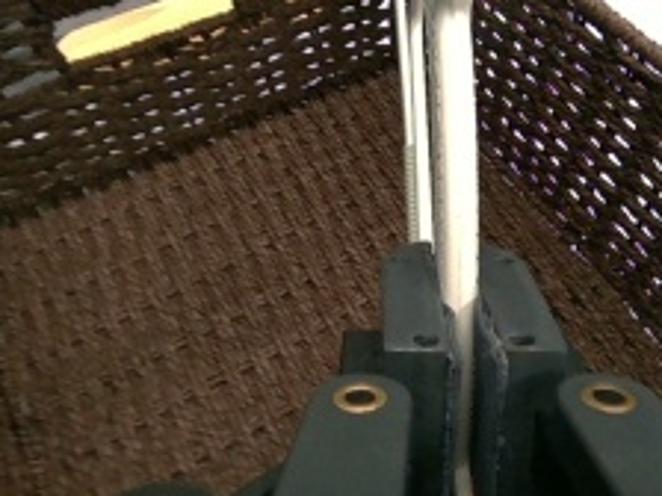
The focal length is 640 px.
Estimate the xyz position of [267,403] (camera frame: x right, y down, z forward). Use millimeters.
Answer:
(-26, 65, 269)

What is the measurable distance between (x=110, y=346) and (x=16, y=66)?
12.5 cm

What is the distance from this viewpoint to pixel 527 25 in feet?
0.85

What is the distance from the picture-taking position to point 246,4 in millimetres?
308

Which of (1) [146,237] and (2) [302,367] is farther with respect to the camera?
(1) [146,237]

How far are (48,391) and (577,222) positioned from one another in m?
0.24

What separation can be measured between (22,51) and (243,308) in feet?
0.46

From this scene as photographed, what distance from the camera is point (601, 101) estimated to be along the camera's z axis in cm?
24.0

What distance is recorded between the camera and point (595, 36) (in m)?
0.23

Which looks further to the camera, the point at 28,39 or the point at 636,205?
the point at 28,39

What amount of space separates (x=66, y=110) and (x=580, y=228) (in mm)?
243

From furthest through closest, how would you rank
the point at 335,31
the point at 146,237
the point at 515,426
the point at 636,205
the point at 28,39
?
the point at 335,31
the point at 146,237
the point at 28,39
the point at 636,205
the point at 515,426

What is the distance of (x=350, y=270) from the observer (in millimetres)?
302

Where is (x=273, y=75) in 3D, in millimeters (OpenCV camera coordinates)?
(-30, -91, 345)

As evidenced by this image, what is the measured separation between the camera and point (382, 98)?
1.186 ft

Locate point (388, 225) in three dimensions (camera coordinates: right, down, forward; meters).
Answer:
(0.029, -0.011, 0.315)

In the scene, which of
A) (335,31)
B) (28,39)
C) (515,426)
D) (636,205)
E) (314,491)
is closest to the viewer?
(314,491)

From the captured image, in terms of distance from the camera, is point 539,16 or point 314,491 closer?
point 314,491

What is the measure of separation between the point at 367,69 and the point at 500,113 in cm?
9.3

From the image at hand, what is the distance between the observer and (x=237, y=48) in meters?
0.32

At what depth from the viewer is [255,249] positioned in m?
0.31

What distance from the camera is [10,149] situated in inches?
11.96

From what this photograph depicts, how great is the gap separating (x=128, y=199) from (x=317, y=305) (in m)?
0.12
